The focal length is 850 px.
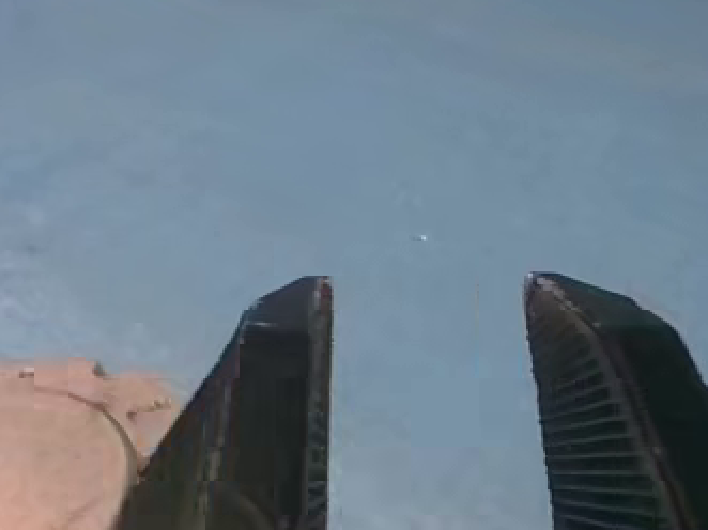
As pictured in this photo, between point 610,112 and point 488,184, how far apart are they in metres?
0.069

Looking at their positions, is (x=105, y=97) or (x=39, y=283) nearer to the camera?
(x=39, y=283)

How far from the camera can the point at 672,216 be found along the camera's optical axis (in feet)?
0.904

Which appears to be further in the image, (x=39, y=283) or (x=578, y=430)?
(x=39, y=283)

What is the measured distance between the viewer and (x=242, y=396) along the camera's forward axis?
0.076 meters

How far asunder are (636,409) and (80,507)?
0.098m

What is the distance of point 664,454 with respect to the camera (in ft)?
0.224

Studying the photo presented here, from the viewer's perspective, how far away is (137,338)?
0.807 ft

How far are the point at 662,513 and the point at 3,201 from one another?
28.0cm

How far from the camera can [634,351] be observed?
7.9cm

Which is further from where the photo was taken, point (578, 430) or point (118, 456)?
point (118, 456)

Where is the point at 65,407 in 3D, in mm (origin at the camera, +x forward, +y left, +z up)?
(156, 53, -26)

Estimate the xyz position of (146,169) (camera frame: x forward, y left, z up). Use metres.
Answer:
(0.309, 0.077, 0.035)

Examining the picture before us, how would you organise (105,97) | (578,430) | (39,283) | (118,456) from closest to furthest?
(578,430) → (118,456) → (39,283) → (105,97)

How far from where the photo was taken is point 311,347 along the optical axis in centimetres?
8.2

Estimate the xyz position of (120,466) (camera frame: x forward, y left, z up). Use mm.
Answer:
(144, 39, -34)

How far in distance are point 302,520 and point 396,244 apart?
0.206m

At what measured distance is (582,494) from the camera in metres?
0.081

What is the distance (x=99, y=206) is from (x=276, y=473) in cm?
24.3

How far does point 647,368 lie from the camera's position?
0.252 feet

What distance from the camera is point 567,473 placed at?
0.086m

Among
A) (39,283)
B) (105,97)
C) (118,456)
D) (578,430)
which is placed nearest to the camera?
(578,430)

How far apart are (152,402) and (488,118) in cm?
19.9
